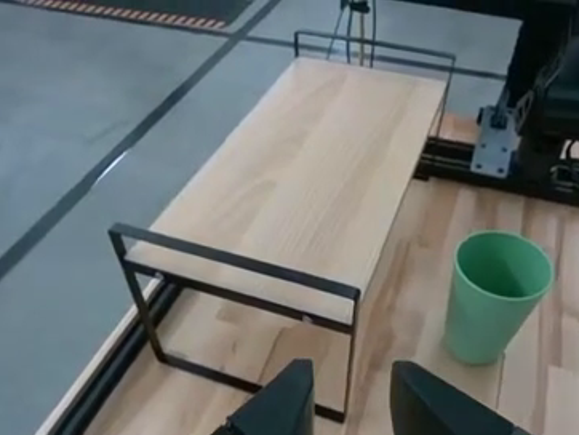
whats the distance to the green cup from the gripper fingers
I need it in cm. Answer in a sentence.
The gap is 36.4 cm.
